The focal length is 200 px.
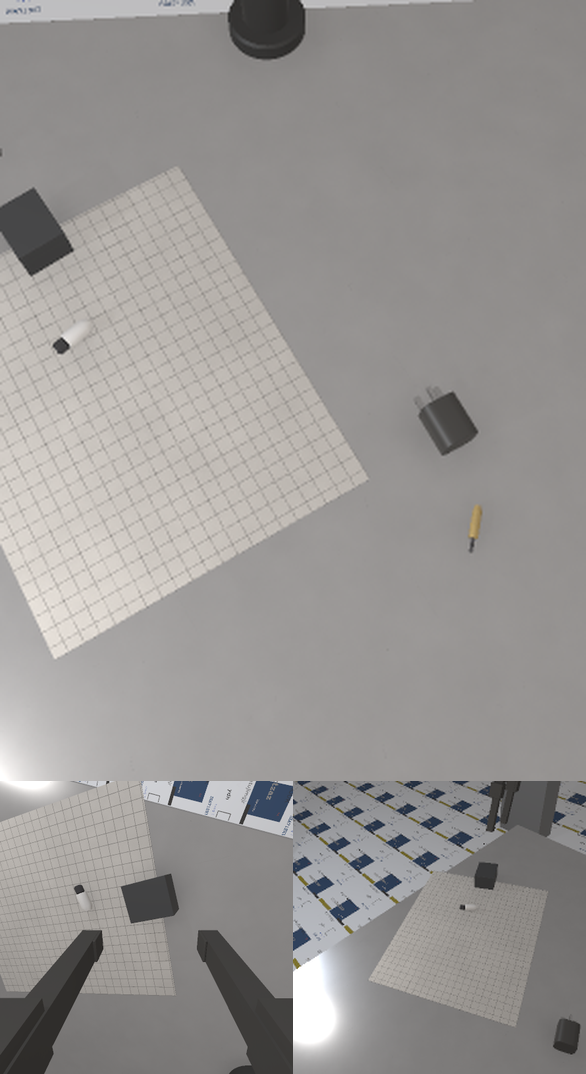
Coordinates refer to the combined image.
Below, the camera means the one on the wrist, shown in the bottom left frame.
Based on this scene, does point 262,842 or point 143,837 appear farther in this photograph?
point 143,837

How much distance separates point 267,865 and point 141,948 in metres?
0.219

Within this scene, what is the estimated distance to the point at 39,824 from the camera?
0.333 m

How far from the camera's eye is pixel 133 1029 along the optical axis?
1.324 feet

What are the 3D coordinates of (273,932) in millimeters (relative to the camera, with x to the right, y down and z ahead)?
(175, 6, 273)

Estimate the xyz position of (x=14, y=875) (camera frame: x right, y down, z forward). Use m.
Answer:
(-0.249, -0.099, 0.380)

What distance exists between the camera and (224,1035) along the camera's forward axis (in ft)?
1.133

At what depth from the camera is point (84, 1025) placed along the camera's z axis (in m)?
0.443

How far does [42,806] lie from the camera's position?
322 mm

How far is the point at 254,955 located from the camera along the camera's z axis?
290 millimetres

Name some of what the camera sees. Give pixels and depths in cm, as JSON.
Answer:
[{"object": "block", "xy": [151, 899], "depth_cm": 26.6}, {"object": "plug", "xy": [83, 898], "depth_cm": 32.9}]

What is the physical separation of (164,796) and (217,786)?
0.248 metres

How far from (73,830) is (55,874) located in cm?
8.4

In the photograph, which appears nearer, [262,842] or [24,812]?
[262,842]

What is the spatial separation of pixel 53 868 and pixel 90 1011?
291mm

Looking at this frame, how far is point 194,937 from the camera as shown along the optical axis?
0.310 metres

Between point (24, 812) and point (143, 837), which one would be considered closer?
point (143, 837)

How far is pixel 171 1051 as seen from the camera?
0.390 meters
